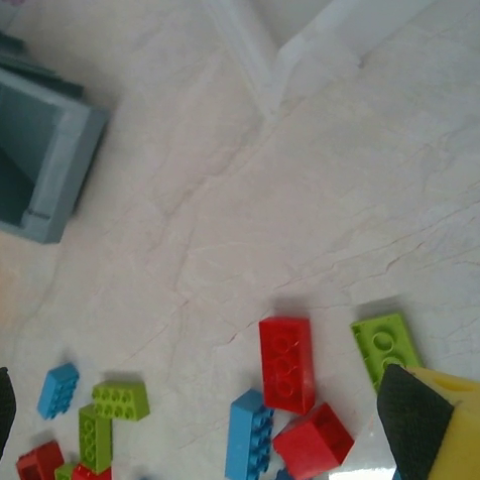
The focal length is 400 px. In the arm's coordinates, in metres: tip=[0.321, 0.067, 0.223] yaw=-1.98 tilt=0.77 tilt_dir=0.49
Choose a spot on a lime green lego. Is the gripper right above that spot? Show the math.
Lime green lego: at (382, 338)
Spot straight below the gripper: (387, 287)
Gap right in the image ≈ 0.000 m
Gap up in the image ≈ -0.032 m
Image right, in the arm's axes = (cos(yaw), sin(yaw)) = (cos(-1.98), sin(-1.98)) = (-0.398, -0.917)
Image up, in the arm's axes = (-sin(yaw), cos(yaw)) = (0.917, -0.398)
Move = gap right · image right + gap up · image up = 0.000 · (-0.398, -0.917) + (-0.032) · (0.917, -0.398) = (-0.029, 0.013) m
Goal = tip + move = (0.321, 0.067) + (-0.029, 0.013) = (0.292, 0.080) m
Distance to move = √((-0.029)² + 0.013²) = 0.032 m
Lined up (within 0.02 m)? 0.032 ≥ 0.02, so no
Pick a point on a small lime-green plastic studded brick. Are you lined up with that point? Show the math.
Small lime-green plastic studded brick: at (118, 399)
Spot straight below the gripper: (387, 287)
Gap right in the image ≈ -0.246 m
Gap up in the image ≈ -0.129 m
Image right, in the arm's axes = (cos(yaw), sin(yaw)) = (cos(-1.98), sin(-1.98)) = (-0.398, -0.917)
Image up, in the arm's axes = (-sin(yaw), cos(yaw)) = (0.917, -0.398)
Move = gap right · image right + gap up · image up = -0.246 · (-0.398, -0.917) + (-0.129) · (0.917, -0.398) = (-0.020, 0.277) m
Goal = tip + move = (0.321, 0.067) + (-0.020, 0.277) = (0.301, 0.344) m
Distance to move = √((-0.020)² + 0.277²) = 0.278 m
Lined up (within 0.02 m)? 0.278 ≥ 0.02, so no
